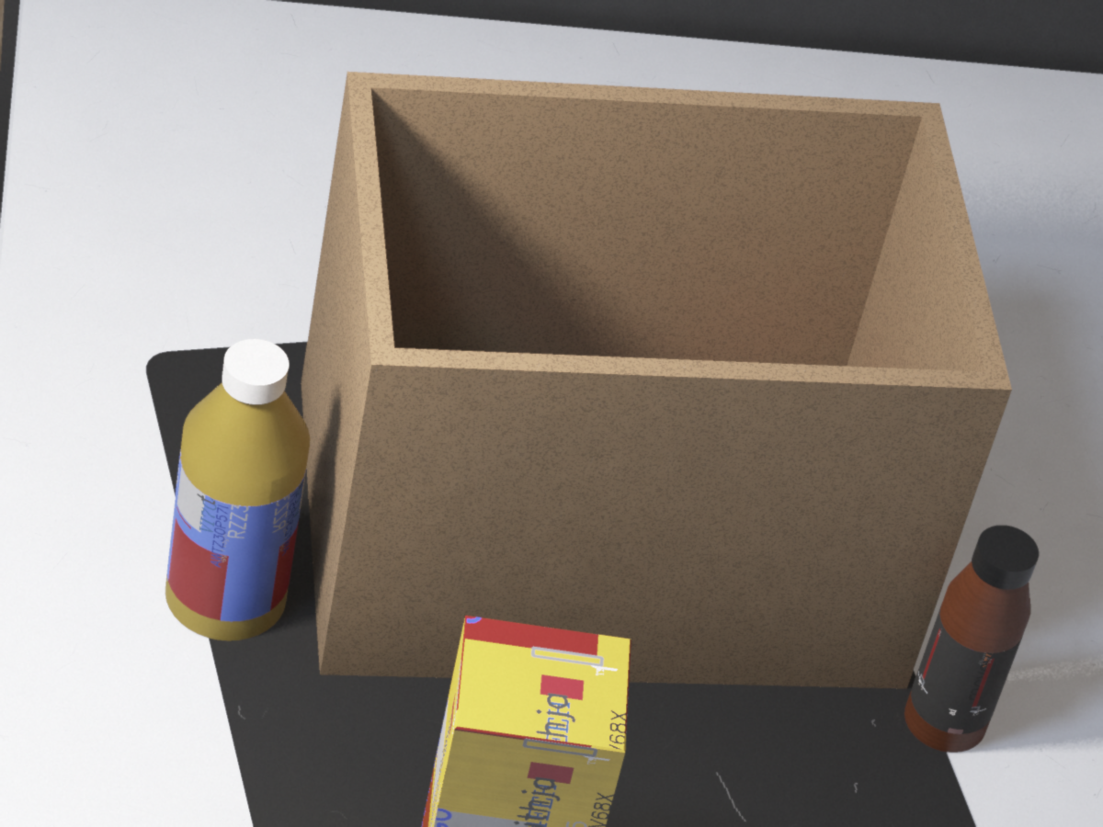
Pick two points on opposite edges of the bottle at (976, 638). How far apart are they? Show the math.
Real span ≈ 4.2 cm
Edge pixels: (935, 623), (1016, 653)
Apparent span = √((1016 − 935)² + (653 − 623)²) = 86 px
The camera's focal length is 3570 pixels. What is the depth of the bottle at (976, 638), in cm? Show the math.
Depth = focal length × real span ÷ apparent span = 3570 × 4.2 ÷ 86 = 174.3 cm
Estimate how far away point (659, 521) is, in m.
1.707
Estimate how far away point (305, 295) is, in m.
1.951
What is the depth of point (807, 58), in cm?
215.7
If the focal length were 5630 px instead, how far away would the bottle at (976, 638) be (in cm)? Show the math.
Depth = focal length × real span ÷ apparent span = 5630 × 4.2 ÷ 86 = 275.0 cm
